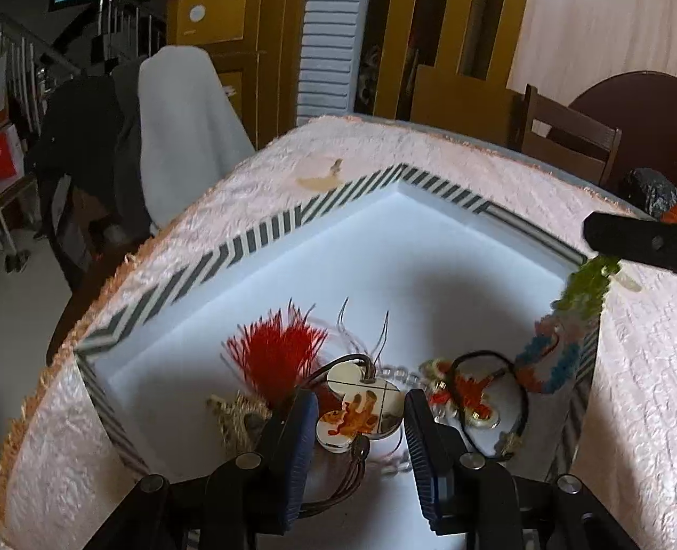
Input: Which of the surface at (x=626, y=370) and the mouse-shaped pendant seen at (x=357, y=411) is at the greater distance from the camera?
Output: I'd go with the surface at (x=626, y=370).
Input: Find the distance between the crowded tray seen at (x=234, y=248) and the camera.
Output: The depth is 20.6cm.
Input: What's the distance from my viewpoint to the surface at (x=252, y=242)?
Output: I'd estimate 21.6cm.
Input: Is the gap between the camera and the surface at (x=228, y=159) smaller than 40cm?
Output: No
Input: Can you tell me whether the surface at (x=400, y=108) or the surface at (x=385, y=264) is closer to the camera?
Output: Looks like the surface at (x=385, y=264).
Input: Distance from the crowded tray seen at (x=234, y=248) to the mouse-shaped pendant seen at (x=357, y=411)?
Output: They're about 13.7cm apart.
